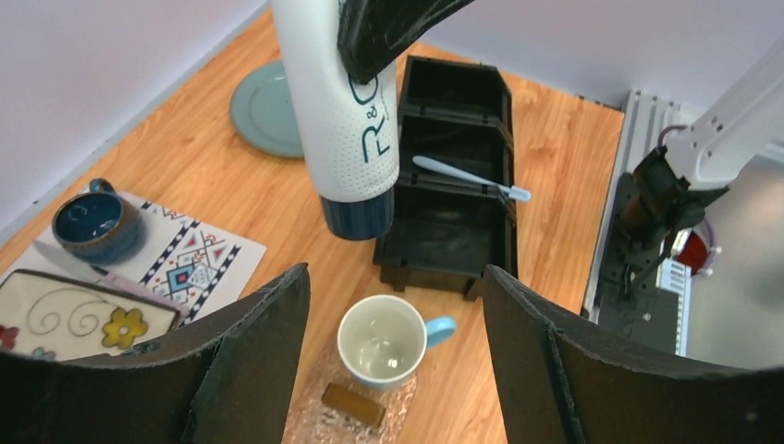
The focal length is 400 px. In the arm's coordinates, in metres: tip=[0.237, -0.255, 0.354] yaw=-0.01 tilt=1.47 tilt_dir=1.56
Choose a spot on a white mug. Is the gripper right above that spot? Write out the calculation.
White mug: at (385, 333)
Where the gripper would land: (387, 412)
Gap right in the picture: about -0.004 m
Gap up in the picture: about 0.071 m
Picture right, in the arm's axes = (cos(yaw), sin(yaw)) = (cos(-0.01), sin(-0.01)) = (1.000, -0.010)
Picture up, in the arm's axes = (-sin(yaw), cos(yaw)) = (0.010, 1.000)
Move = gap right * picture right + gap up * picture up = -0.004 * (1.000, -0.010) + 0.071 * (0.010, 1.000) = (-0.003, 0.071) m
New position = tip + move = (0.237, -0.255) + (-0.003, 0.071) = (0.234, -0.184) m
Distance to move = sqrt((-0.003)^2 + 0.071^2) = 0.071 m
Lined up (within 0.02 m)? 0.071 >= 0.02, so no
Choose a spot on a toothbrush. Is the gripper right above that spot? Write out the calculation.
Toothbrush: at (520, 194)
Where the gripper would land: (387, 412)
Gap right in the picture: about 0.171 m
Gap up in the picture: about 0.257 m
Picture right, in the arm's axes = (cos(yaw), sin(yaw)) = (cos(-0.01), sin(-0.01)) = (1.000, -0.010)
Picture up, in the arm's axes = (-sin(yaw), cos(yaw)) = (0.010, 1.000)
Move = gap right * picture right + gap up * picture up = 0.171 * (1.000, -0.010) + 0.257 * (0.010, 1.000) = (0.174, 0.255) m
New position = tip + move = (0.237, -0.255) + (0.174, 0.255) = (0.411, 0.000) m
Distance to move = sqrt(0.174^2 + 0.255^2) = 0.309 m
Lined up (within 0.02 m)? 0.309 >= 0.02, so no
